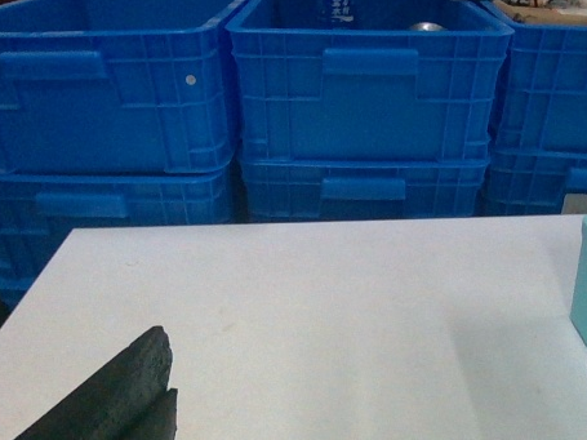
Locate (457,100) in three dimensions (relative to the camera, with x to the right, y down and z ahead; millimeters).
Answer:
(189, -139, 589)

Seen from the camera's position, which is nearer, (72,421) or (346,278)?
(72,421)

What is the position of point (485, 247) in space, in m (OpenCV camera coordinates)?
(0.211, 0.030, 0.558)

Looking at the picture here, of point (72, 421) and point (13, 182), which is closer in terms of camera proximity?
point (72, 421)

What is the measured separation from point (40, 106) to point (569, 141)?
2.047ft

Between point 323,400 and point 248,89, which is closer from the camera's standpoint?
point 323,400

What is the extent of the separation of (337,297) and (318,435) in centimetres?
15.4

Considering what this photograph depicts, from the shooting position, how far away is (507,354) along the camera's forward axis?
0.42 m

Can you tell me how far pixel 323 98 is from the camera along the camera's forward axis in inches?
23.51

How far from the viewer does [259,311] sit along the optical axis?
1.606 feet

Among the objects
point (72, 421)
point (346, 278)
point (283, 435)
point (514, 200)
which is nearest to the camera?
point (72, 421)

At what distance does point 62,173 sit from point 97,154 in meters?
0.05

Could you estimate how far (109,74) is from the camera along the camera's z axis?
553 millimetres

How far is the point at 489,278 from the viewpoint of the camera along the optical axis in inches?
20.12

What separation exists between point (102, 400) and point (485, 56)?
0.58 meters

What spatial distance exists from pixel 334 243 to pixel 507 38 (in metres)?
0.29

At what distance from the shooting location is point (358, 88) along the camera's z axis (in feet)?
1.92

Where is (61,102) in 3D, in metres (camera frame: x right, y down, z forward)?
(-0.244, -0.125, 0.577)

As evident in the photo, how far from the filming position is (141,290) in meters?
0.52

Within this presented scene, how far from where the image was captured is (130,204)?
624 mm

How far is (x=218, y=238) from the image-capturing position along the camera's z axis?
1.963 ft

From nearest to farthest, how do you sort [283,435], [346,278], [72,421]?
[72,421] → [283,435] → [346,278]

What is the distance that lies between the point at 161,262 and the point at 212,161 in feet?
0.42
